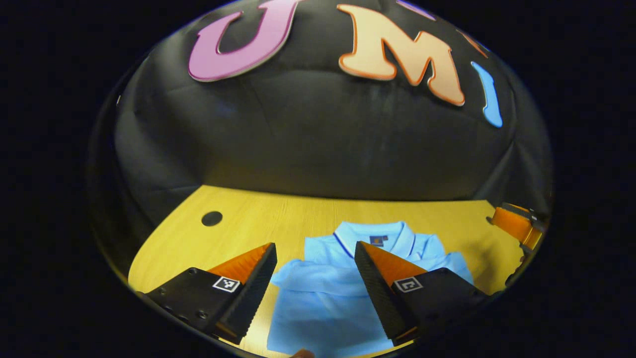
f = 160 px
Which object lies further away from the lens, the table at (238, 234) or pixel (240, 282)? table at (238, 234)
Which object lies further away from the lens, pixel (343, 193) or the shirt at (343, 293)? pixel (343, 193)
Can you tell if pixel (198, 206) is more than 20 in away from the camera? No.
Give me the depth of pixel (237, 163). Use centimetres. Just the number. 34.4
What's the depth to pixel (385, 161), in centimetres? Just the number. 31.6
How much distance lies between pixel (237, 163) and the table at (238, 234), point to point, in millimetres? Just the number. 186
